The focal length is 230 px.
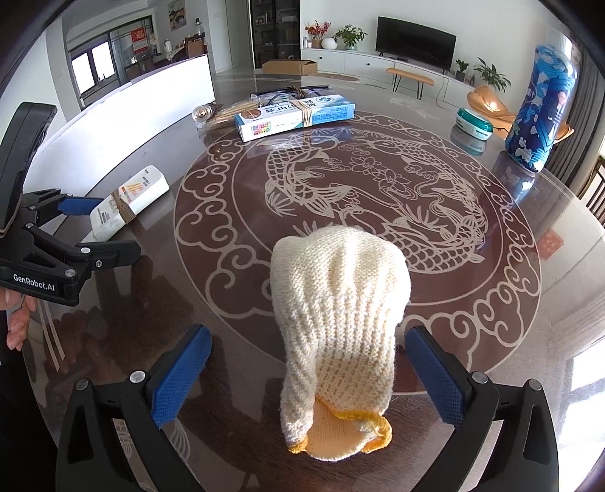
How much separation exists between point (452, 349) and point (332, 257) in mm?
90

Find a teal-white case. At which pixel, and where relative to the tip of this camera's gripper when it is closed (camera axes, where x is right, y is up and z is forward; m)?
[475,123], offset (0.277, 0.262, 0.129)

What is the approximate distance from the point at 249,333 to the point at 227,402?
1.56 inches

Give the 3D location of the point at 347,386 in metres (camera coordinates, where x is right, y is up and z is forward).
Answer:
(0.016, -0.050, 0.081)

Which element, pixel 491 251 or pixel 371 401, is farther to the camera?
pixel 491 251

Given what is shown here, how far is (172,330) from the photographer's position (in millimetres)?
115

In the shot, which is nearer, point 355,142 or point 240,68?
point 355,142

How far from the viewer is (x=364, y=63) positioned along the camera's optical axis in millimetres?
1894

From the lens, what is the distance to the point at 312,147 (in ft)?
0.715

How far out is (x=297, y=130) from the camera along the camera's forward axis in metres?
0.243

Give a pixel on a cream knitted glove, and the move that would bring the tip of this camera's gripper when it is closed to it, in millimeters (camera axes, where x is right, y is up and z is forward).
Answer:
(337,314), offset (11, 15, -42)

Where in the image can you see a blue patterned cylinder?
[543, 106]

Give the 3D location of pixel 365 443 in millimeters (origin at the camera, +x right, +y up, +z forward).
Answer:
(23, -72, 68)

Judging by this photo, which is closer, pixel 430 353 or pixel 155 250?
pixel 430 353

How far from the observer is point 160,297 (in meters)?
0.127

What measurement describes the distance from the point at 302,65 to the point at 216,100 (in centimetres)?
251.5

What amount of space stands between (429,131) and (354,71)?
2723mm

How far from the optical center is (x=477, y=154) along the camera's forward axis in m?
0.240

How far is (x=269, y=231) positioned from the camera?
15.5 cm

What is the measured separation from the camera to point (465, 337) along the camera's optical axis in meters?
0.110
